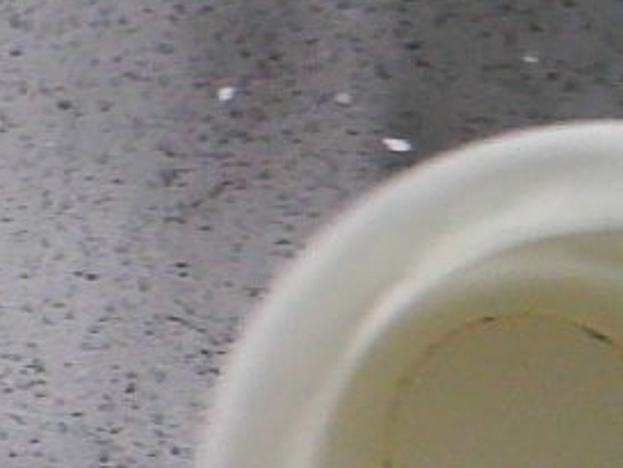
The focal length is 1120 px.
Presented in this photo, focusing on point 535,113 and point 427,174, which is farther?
point 535,113

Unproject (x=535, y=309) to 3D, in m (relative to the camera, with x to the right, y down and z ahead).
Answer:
(0.045, 0.015, 0.228)

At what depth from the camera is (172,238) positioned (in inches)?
9.80

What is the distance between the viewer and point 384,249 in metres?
0.130

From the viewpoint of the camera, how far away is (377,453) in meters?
0.233

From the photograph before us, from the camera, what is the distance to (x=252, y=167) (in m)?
0.249

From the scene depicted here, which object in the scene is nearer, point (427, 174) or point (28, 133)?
point (427, 174)

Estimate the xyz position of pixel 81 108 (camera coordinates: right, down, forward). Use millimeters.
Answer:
(-52, -28, 255)

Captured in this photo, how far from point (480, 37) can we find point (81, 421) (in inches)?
4.73

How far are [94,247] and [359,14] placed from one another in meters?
0.078

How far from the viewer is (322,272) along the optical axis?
12.4 centimetres

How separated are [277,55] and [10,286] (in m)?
0.079

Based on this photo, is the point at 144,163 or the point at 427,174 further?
the point at 144,163

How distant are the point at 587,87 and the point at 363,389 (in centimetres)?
8.2

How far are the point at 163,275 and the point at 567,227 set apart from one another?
12.6cm

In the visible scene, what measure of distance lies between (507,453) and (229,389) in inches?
5.16

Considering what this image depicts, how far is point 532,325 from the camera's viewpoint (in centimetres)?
23.6

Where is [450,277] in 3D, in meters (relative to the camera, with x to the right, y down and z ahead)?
(0.020, 0.006, 0.166)

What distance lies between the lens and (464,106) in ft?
0.800

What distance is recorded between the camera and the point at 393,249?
5.16 inches

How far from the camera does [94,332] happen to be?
249 mm
